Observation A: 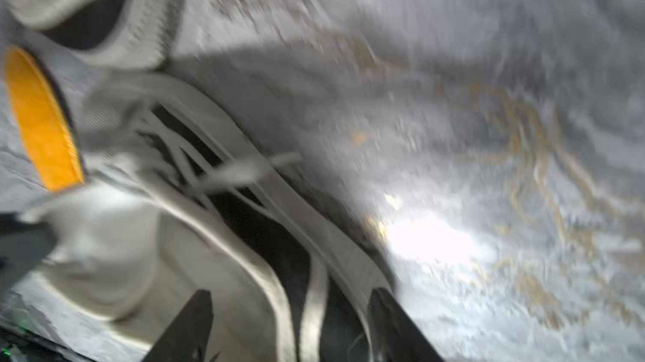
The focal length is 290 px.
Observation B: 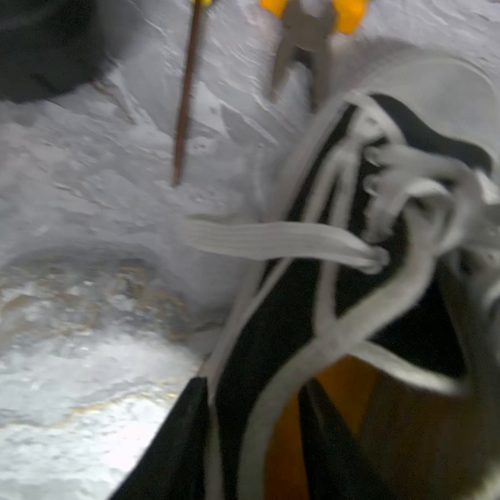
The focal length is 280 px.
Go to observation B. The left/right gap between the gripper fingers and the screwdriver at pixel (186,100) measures 37mm to the left.
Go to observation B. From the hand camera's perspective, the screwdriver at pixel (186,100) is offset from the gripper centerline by 81mm up.
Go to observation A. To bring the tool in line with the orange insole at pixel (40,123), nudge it left.
